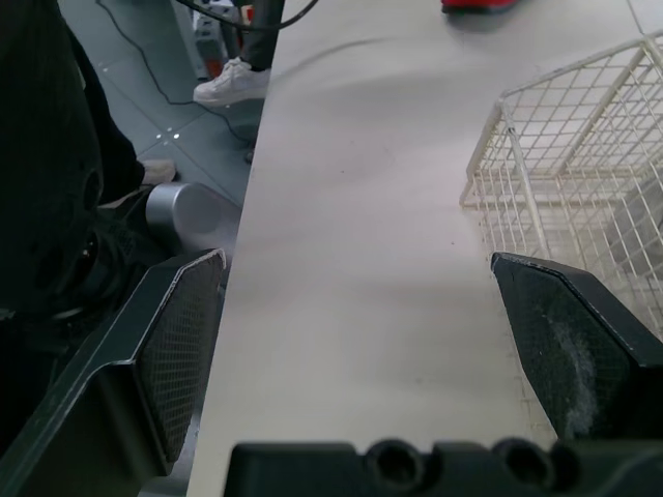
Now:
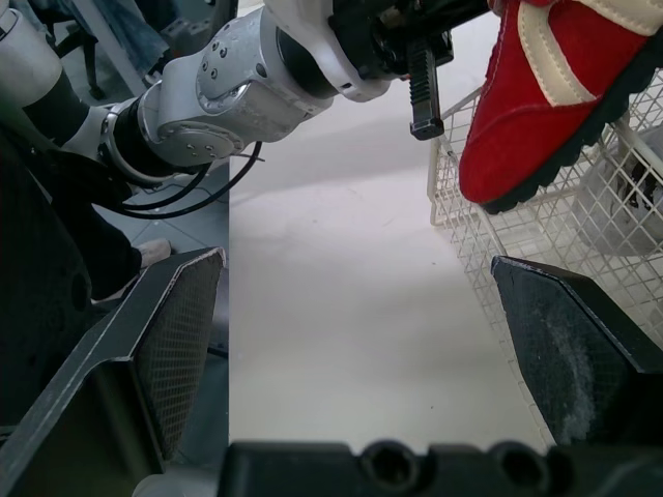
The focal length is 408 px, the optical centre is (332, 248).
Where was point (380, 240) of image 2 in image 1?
[405, 208]
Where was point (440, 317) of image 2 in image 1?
[450, 298]
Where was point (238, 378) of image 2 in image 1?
[232, 310]
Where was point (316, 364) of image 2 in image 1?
[314, 315]
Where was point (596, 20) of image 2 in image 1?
out of view
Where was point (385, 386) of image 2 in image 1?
[379, 353]
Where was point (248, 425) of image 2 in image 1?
[232, 358]
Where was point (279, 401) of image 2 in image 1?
[269, 342]
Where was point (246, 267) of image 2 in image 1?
[261, 202]
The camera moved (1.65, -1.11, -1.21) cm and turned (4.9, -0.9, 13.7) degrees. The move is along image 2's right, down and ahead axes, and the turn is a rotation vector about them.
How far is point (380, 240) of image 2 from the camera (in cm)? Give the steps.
Same point in image 1: (405, 208)
Lens distortion: small
Corrected for the turn = (405, 208) rotated by (-4.9, 0.9, -13.7) degrees = (404, 226)
Parallax in x = 404 - 380 = 24 px
Pixels from centre = 404 - 332 = 72 px
Depth = (focal length × move right - pixels from centre × move ahead) / parallax = (408 × 1.65 - 72 × (-1.21)) / 24 = (673.2 - (-87.12)) / 24 = 760.32 / 24 = 31.7 cm
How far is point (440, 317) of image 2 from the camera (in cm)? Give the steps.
Same point in image 1: (450, 298)
Lens distortion: small
Corrected for the turn = (450, 298) rotated by (-4.9, 0.9, -13.7) degrees = (471, 303)
Parallax in x = 471 - 440 = 31 px
Pixels from centre = 471 - 332 = 139 px
Depth = (focal length × move right - pixels from centre × move ahead) / parallax = (408 × 1.65 - 139 × (-1.21)) / 31 = (673.2 - (-168.19)) / 31 = 841.39 / 31 = 27.1 cm
